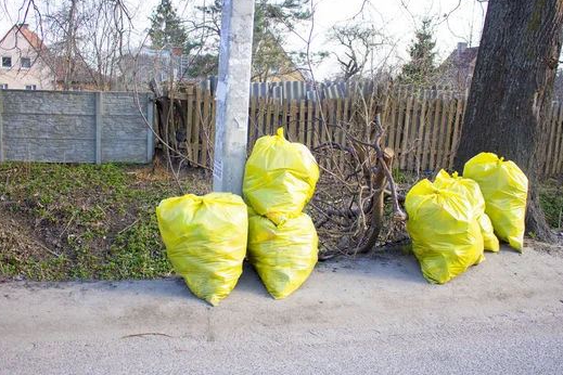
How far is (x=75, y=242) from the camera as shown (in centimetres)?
640

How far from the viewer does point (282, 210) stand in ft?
12.1

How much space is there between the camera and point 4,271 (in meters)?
5.19

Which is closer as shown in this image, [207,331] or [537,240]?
[207,331]

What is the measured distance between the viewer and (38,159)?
1008 cm

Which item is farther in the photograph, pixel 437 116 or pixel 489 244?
pixel 437 116

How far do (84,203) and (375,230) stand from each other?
4738 millimetres

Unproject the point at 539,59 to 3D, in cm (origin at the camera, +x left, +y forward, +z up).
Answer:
(-262, 501, 131)

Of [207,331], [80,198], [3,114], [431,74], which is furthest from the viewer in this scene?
[431,74]

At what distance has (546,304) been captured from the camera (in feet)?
12.4

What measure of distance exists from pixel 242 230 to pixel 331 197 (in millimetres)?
2213

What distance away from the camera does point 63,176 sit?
28.8 ft

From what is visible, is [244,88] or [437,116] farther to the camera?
[437,116]

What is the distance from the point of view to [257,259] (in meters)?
3.72

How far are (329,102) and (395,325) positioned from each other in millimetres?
5922

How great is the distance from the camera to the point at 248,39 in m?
3.95

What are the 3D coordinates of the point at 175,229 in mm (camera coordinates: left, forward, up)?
(732, 3369, -288)

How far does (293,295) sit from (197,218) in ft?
3.02

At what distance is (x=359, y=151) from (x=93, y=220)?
4083 mm

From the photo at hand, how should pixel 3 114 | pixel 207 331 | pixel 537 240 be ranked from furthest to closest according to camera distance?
pixel 3 114
pixel 537 240
pixel 207 331

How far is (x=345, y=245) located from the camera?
4764 millimetres

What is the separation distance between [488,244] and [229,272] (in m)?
2.45

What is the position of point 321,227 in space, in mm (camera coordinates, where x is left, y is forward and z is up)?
(-436, 5317, -431)
